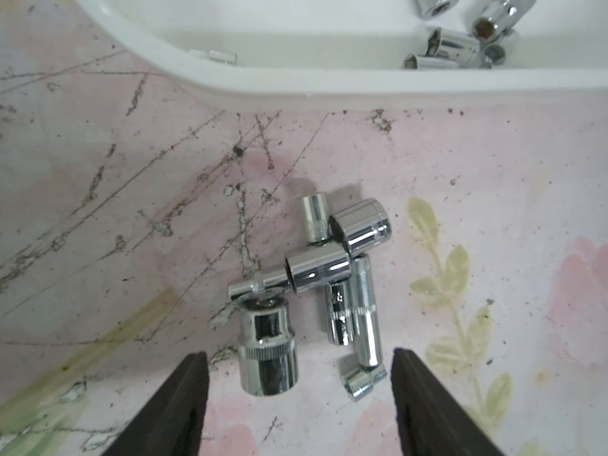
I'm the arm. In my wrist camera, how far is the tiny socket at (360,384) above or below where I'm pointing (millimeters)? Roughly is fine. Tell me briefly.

Roughly 43 mm down.

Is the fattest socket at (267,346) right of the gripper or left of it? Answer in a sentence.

The answer is left.

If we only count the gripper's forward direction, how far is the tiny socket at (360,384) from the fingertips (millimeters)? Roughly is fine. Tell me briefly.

Around 23 mm forward.

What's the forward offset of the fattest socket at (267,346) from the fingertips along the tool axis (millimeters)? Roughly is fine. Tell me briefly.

Estimated 19 mm.

